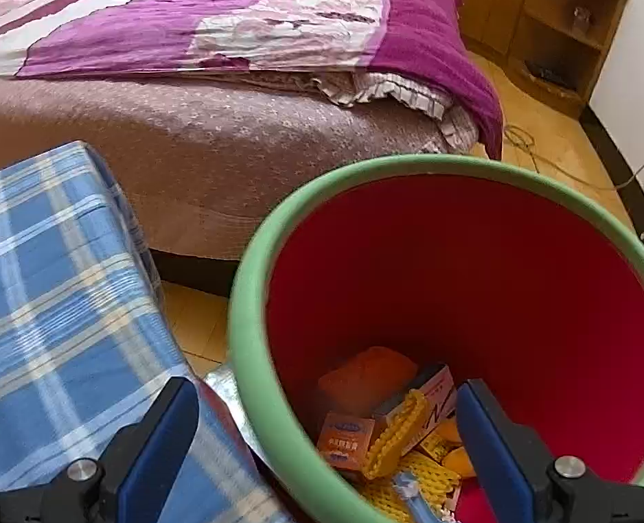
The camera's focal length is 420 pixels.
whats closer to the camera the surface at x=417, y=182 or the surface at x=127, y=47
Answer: surface at x=417, y=182
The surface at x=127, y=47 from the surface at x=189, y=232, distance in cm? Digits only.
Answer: 35.4
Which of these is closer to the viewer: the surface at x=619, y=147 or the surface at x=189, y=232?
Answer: surface at x=189, y=232
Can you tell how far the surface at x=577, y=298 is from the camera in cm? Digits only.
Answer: 25.7
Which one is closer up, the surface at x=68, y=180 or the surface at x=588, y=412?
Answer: surface at x=588, y=412
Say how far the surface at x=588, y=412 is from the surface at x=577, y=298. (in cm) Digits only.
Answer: 8.0
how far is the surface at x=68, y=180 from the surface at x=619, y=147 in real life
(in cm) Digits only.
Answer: 194.7
